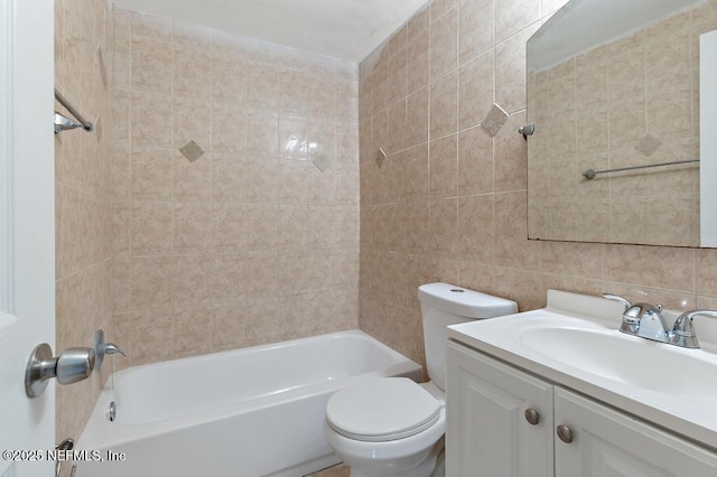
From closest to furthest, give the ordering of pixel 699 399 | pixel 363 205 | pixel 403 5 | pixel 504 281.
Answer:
pixel 699 399
pixel 504 281
pixel 403 5
pixel 363 205

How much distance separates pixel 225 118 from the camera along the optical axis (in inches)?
79.7

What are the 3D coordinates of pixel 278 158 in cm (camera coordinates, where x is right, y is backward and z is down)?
(-52, -217, -52)

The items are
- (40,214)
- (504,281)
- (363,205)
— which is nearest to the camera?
(40,214)

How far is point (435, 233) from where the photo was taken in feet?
5.68

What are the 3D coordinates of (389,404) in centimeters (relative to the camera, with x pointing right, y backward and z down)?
(12, -133, 66)

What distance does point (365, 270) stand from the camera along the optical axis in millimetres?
2387

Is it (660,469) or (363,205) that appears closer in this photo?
(660,469)

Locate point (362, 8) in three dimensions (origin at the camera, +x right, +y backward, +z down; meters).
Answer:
(0.02, -1.80, -1.23)

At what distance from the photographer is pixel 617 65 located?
1.01 meters

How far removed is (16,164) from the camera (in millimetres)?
408

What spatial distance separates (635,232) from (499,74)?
0.79 meters

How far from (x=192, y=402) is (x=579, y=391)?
77.5 inches

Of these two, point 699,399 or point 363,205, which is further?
point 363,205

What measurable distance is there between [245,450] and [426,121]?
177cm

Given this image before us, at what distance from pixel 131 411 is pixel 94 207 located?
1.05 m

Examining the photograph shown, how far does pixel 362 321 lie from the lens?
2.43 m

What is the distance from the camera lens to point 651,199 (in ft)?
3.10

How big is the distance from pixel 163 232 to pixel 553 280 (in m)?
1.94

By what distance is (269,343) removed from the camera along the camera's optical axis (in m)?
2.18

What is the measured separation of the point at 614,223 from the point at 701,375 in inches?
17.7

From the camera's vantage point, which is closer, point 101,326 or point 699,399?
point 699,399

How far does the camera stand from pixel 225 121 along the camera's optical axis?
2.02m
